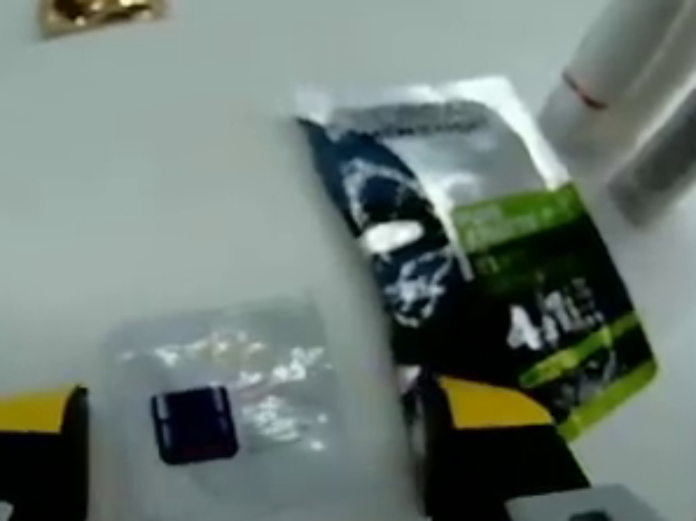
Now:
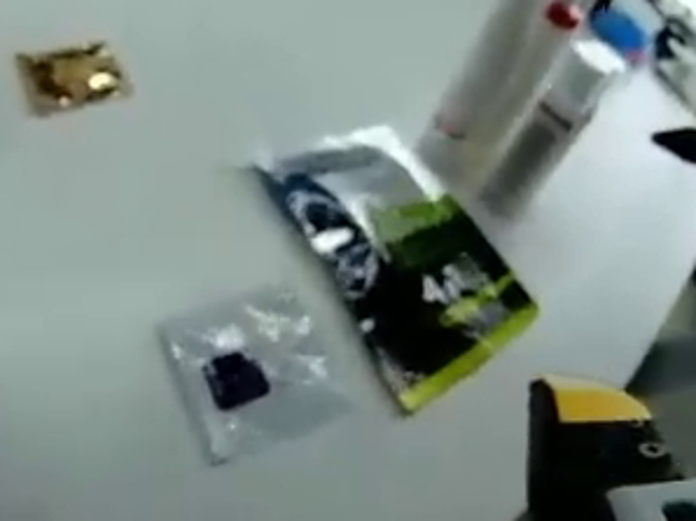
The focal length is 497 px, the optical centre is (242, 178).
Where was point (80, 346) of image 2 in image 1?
[9, 340]
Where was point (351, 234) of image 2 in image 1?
[423, 232]
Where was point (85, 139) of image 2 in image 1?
[96, 65]
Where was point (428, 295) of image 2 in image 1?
[515, 338]
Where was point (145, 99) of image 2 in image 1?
[183, 21]
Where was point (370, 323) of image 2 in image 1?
[418, 372]
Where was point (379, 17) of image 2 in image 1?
out of view
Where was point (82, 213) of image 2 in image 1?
[59, 164]
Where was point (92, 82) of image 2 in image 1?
out of view
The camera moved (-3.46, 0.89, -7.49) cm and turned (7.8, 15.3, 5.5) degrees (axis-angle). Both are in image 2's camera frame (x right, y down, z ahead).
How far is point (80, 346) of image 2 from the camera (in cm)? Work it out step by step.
Match in image 1: (9, 340)
Lens distortion: too large to triangulate
Estimated depth ≈ 17.8 cm
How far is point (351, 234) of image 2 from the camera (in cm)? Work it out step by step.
Match in image 1: (423, 232)
Lens distortion: too large to triangulate
Estimated depth ≈ 24.7 cm
